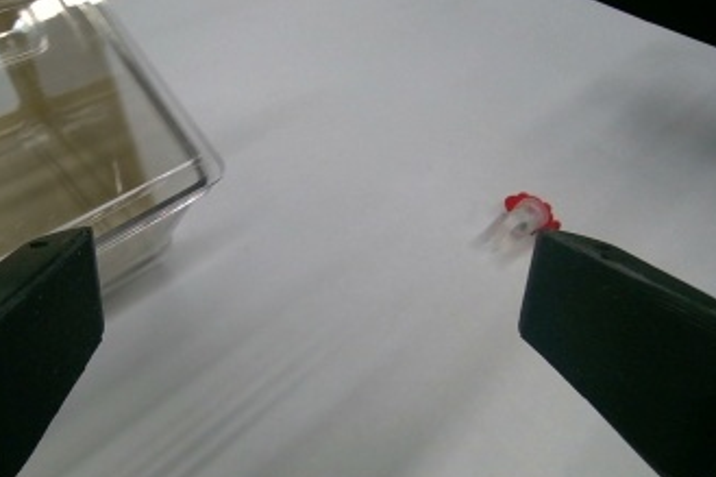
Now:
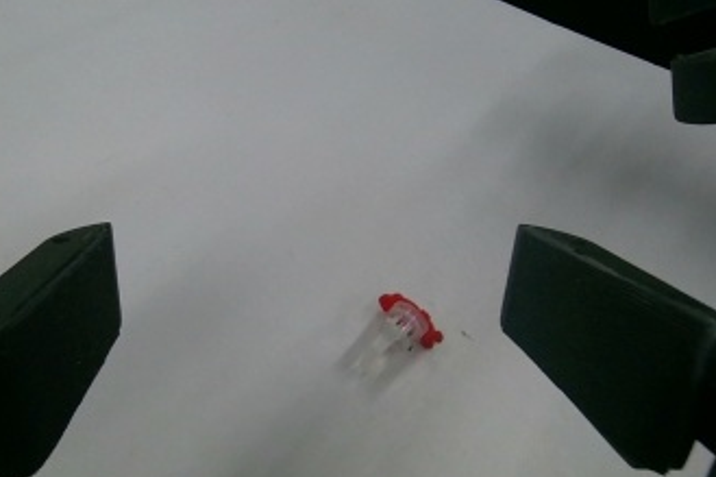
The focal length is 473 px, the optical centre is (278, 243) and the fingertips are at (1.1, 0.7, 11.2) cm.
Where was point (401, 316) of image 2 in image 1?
[527, 207]
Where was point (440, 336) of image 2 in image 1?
[558, 224]
